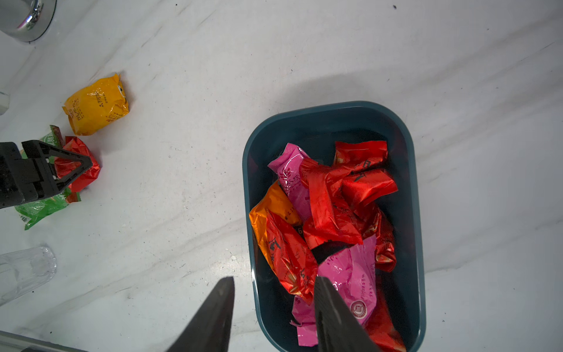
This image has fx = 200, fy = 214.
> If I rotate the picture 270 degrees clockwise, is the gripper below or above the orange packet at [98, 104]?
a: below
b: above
b
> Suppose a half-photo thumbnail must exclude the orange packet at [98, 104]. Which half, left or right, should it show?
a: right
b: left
a
